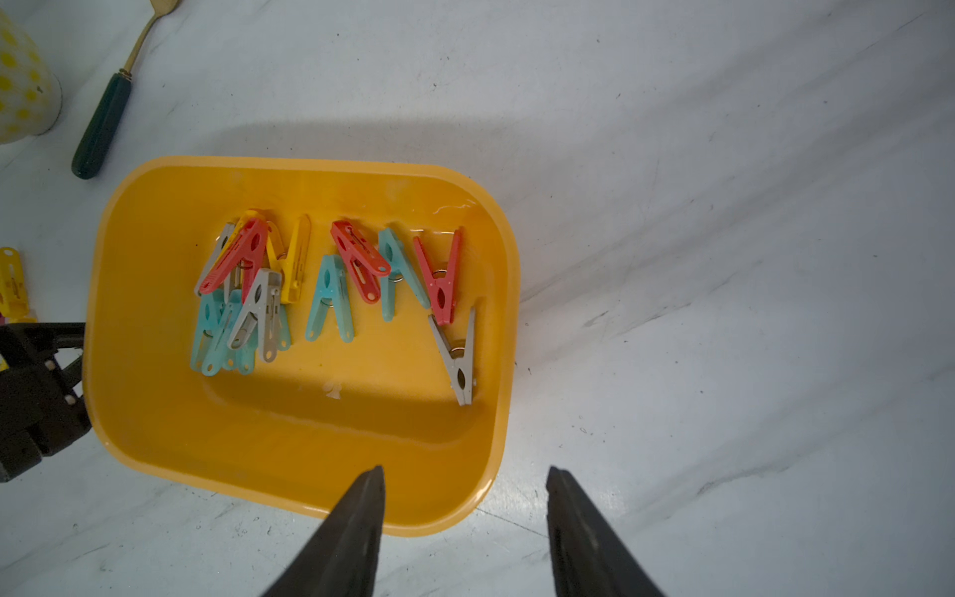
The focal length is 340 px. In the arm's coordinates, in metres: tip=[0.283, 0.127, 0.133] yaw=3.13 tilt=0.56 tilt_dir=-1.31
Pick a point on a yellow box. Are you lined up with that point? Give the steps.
Yellow box: pixel (273, 436)
Where the gripper would land: (491, 428)
Gap right in the image ≈ -0.146 m
Gap up in the image ≈ -0.025 m
Image right, in the arm's axes = (cos(yaw), sin(yaw)) = (cos(3.13), sin(3.13)) = (-1.000, 0.012)
Image up, in the arm's axes = (-sin(yaw), cos(yaw)) = (-0.012, -1.000)
Move = gap right × image right + gap up × image up = -0.146 × (-1.000, 0.012) + (-0.025) × (-0.012, -1.000) = (0.146, 0.023) m
New position = tip + move = (0.283, 0.127) + (0.146, 0.023) = (0.429, 0.150) m
Distance to move = √(0.146² + 0.023²) = 0.148 m
Lined up (within 0.02 m)? 0.148 ≥ 0.02, so no
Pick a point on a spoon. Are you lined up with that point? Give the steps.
Spoon: pixel (97, 138)
Where the gripper would land: (491, 428)
Gap right in the image ≈ -0.323 m
Gap up in the image ≈ 0.180 m
Image right, in the arm's axes = (cos(yaw), sin(yaw)) = (cos(3.13), sin(3.13)) = (-1.000, 0.012)
Image up, in the arm's axes = (-sin(yaw), cos(yaw)) = (-0.012, -1.000)
Move = gap right × image right + gap up × image up = -0.323 × (-1.000, 0.012) + 0.180 × (-0.012, -1.000) = (0.321, -0.184) m
New position = tip + move = (0.283, 0.127) + (0.321, -0.184) = (0.604, -0.057) m
Distance to move = √(0.321² + (-0.184)²) = 0.370 m
Lined up (within 0.02 m)? 0.370 ≥ 0.02, so no
